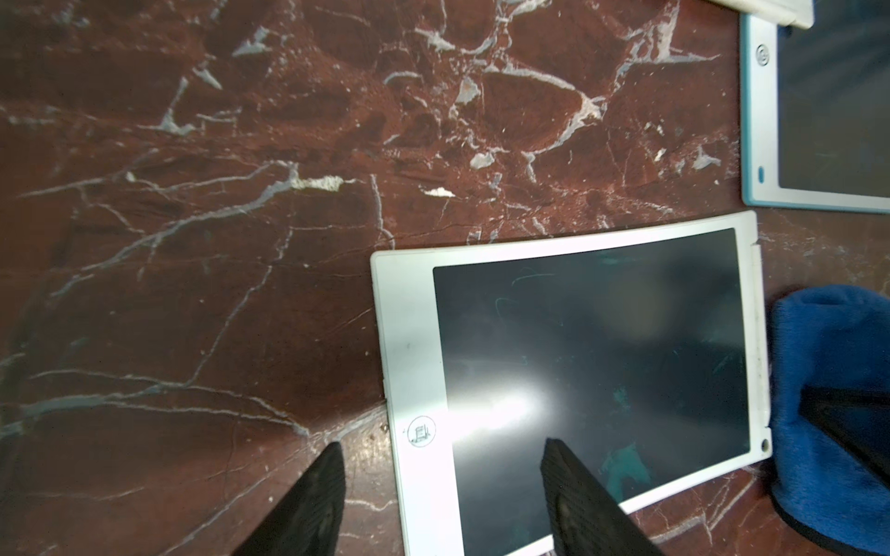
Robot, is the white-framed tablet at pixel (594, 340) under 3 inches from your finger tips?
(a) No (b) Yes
(a) No
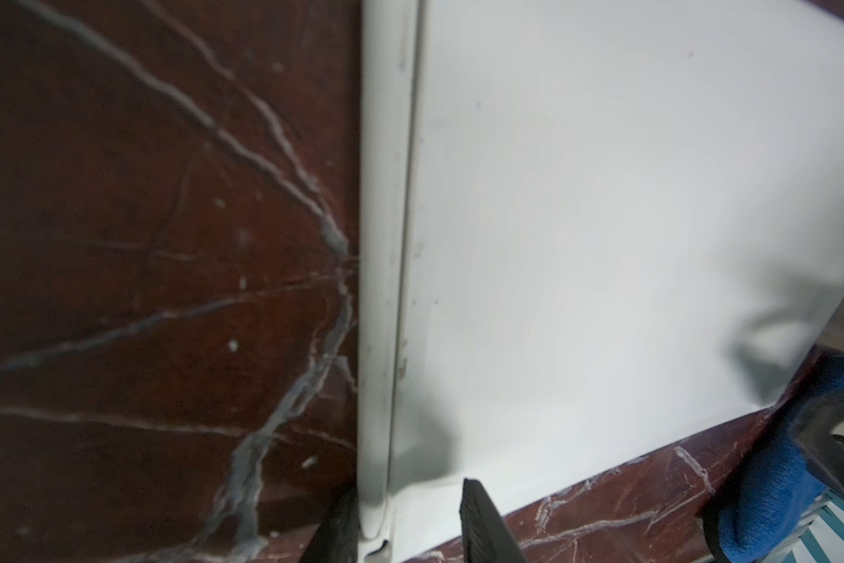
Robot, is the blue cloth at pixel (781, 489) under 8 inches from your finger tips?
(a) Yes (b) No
(b) No
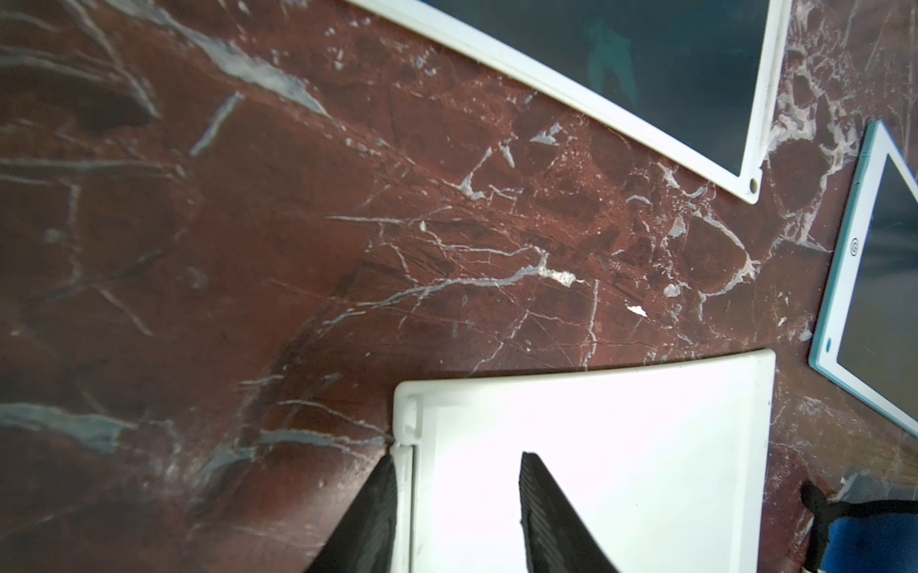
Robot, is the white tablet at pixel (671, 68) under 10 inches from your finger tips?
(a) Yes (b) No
(a) Yes
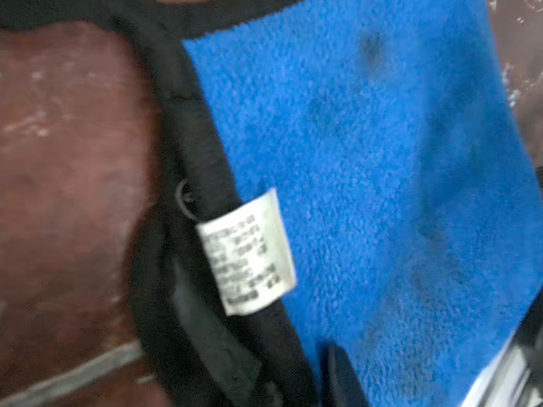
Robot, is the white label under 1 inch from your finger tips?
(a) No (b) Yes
(a) No
